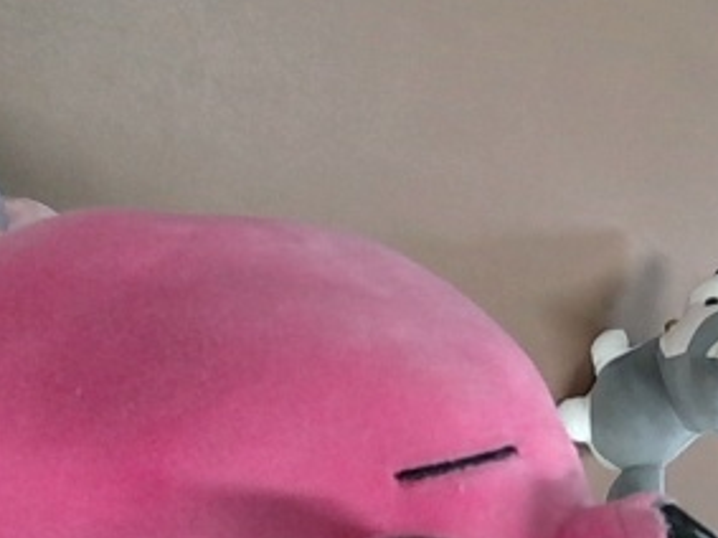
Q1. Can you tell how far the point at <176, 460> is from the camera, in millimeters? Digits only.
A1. 178

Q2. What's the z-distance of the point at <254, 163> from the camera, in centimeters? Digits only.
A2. 62.2

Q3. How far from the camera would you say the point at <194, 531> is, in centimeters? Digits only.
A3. 17.6

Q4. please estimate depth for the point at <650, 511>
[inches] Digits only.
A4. 7.2

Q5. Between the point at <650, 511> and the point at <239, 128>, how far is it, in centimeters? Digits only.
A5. 46.5

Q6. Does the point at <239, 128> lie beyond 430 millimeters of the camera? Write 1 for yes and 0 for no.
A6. 1

